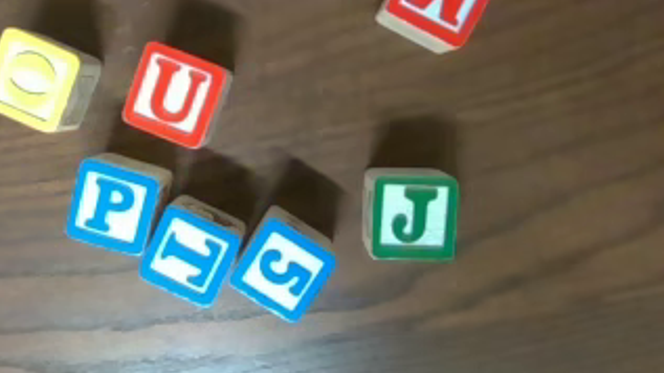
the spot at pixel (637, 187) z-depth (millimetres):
283
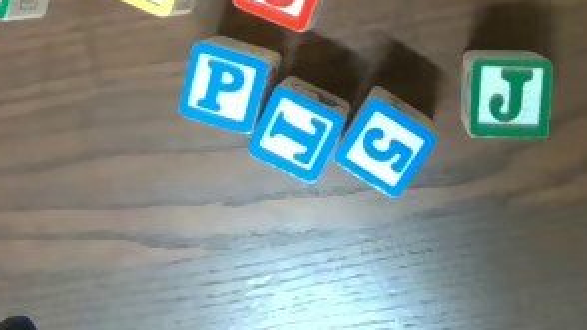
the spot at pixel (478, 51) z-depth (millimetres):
258
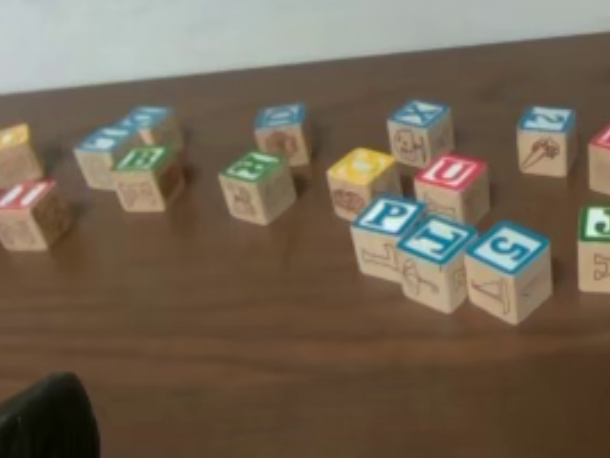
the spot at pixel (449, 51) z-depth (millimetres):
594
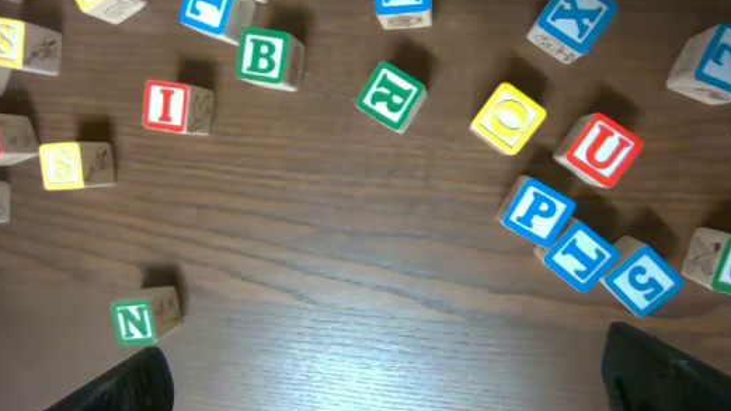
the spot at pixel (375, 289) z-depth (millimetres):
301
